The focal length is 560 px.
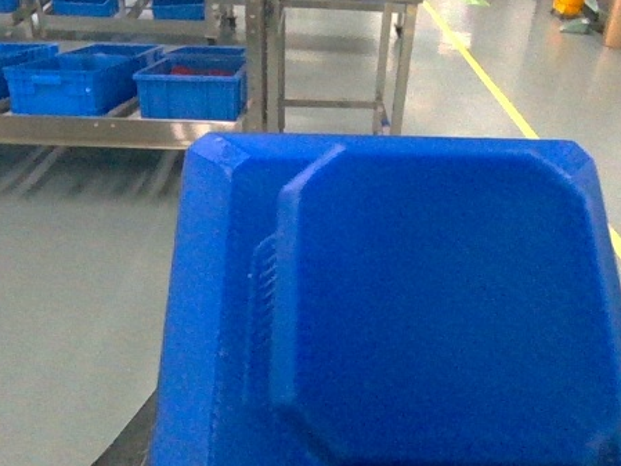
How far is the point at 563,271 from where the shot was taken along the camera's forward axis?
6.2 cm

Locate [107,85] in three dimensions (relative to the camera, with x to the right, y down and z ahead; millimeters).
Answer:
(-703, -513, 1913)

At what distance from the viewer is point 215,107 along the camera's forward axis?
1866 mm

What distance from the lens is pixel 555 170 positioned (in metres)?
0.06

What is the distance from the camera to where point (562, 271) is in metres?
0.06

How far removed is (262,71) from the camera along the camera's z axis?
187.3 cm

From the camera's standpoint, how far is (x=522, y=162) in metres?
0.06

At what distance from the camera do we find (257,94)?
1.90m

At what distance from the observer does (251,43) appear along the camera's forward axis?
5.969 ft

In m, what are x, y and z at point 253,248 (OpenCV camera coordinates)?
(-0.007, 0.002, 0.066)

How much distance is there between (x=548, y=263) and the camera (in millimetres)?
62
